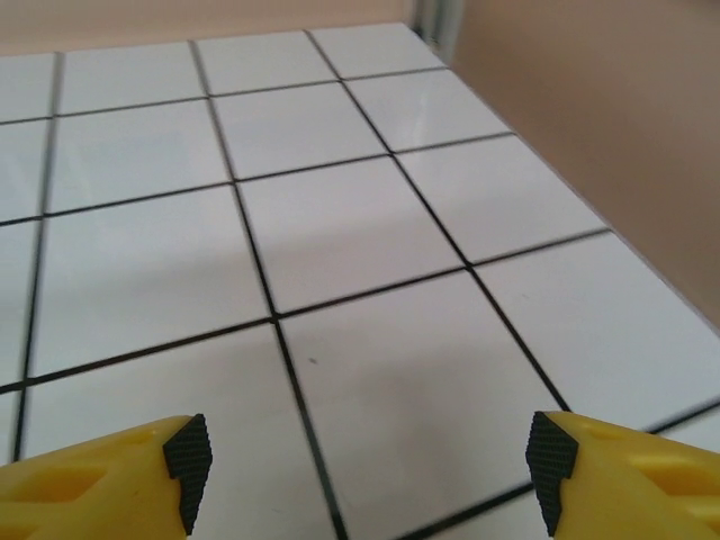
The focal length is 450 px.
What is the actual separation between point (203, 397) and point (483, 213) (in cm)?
17.7

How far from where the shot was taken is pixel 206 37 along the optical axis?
38.9 cm

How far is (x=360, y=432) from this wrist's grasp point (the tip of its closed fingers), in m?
0.081

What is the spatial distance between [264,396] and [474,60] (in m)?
0.395

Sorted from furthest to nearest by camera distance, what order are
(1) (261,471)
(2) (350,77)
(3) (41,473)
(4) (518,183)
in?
1. (2) (350,77)
2. (4) (518,183)
3. (1) (261,471)
4. (3) (41,473)

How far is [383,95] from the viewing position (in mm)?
336

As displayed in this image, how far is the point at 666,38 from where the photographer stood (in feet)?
0.849

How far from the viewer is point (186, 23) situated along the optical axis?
1.276 feet

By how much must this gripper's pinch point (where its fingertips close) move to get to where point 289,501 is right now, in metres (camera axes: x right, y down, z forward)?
(-0.026, 0.044, 0.059)

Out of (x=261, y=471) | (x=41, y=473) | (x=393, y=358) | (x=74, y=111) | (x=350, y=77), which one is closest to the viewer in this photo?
(x=41, y=473)

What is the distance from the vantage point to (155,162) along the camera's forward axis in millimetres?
267

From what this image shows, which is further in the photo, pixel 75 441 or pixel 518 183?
pixel 518 183

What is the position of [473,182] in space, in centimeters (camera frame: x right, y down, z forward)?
(7.0, -5.7, 27.3)

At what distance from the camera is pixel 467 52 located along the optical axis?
0.442m

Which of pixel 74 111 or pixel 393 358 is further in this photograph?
pixel 74 111

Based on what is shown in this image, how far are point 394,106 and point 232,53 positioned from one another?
0.148 m

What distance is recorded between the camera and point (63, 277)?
20.8 centimetres

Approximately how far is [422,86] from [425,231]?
0.164 metres

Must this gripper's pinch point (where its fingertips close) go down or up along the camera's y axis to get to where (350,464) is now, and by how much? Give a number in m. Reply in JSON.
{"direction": "down", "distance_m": 0.035}

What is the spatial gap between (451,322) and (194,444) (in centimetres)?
14.1

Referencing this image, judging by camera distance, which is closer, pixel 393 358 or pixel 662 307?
pixel 393 358

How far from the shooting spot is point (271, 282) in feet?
0.700

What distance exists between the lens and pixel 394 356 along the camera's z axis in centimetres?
19.2

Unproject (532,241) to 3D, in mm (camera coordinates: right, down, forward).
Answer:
(95, -18, 243)

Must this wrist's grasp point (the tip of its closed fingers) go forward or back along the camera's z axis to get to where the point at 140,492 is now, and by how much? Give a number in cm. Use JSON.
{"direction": "back", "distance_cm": 2.6}

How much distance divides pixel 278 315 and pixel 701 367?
19.2cm

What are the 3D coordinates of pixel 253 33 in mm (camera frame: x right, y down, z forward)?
(-98, -224, 408)
